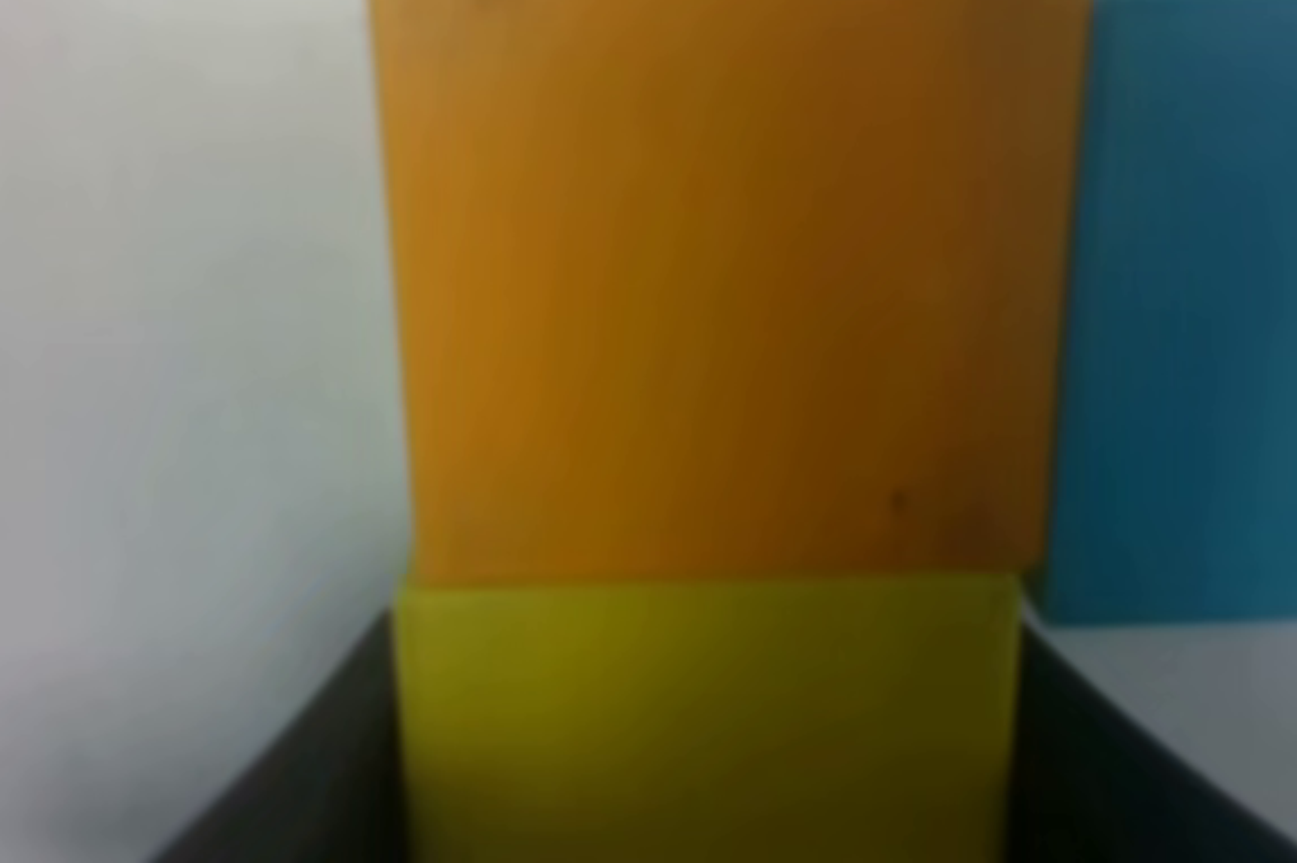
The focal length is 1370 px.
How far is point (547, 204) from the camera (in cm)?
9.6
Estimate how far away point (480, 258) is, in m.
0.097
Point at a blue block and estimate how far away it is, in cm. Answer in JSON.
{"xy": [1200, 299], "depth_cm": 10.3}
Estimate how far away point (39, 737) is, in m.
0.140
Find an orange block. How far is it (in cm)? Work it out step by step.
Position in the image: (724, 231)
Edge pixels: (397, 254), (1065, 237)
Apparent span = √((1065 − 397)² + (254 − 237)²) = 668 px
Real span ≈ 4.7 cm
Depth = focal length × real span ÷ apparent span = 1370 × 4.7 ÷ 668 = 9.6 cm
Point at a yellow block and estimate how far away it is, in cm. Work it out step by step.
Position in the image: (710, 717)
Edge pixels: (401, 718), (1013, 718)
Apparent span = 1013 − 401 = 612 px
Real span ≈ 4.9 cm
Depth = focal length × real span ÷ apparent span = 1370 × 4.9 ÷ 612 = 11.0 cm
